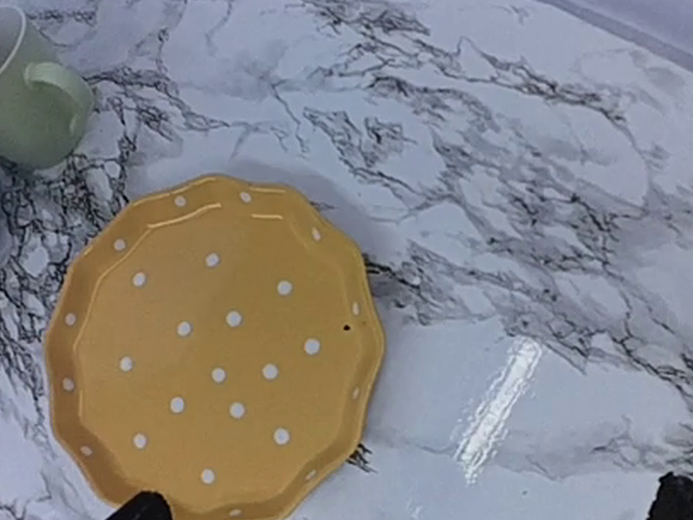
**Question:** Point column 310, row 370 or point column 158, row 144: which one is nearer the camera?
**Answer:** point column 310, row 370

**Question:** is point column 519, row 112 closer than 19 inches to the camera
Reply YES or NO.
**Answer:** YES

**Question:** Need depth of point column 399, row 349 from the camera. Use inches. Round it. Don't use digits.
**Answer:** twelve inches

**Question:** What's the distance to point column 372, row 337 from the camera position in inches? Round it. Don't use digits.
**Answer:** eleven inches

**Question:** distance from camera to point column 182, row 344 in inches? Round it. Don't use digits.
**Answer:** twelve inches

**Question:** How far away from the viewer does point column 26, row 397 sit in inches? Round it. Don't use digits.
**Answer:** thirteen inches

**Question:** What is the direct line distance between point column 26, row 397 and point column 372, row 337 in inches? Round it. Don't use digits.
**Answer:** nine inches

